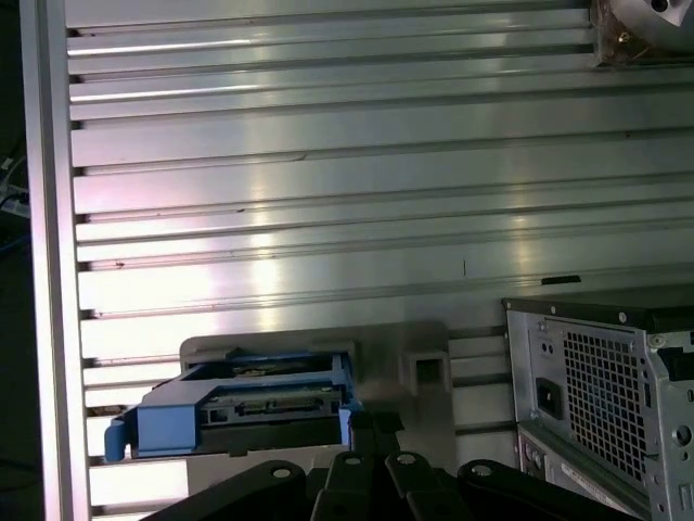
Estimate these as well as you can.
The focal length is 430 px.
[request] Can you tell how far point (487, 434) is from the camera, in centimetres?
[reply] 36 centimetres.
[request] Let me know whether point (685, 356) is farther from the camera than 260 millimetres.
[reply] Nope.
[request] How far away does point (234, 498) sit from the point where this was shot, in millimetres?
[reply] 94 millimetres.
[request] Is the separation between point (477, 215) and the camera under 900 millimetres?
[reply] Yep.
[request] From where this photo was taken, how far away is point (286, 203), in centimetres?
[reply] 36 centimetres.
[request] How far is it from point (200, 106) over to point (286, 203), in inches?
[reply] 4 inches.
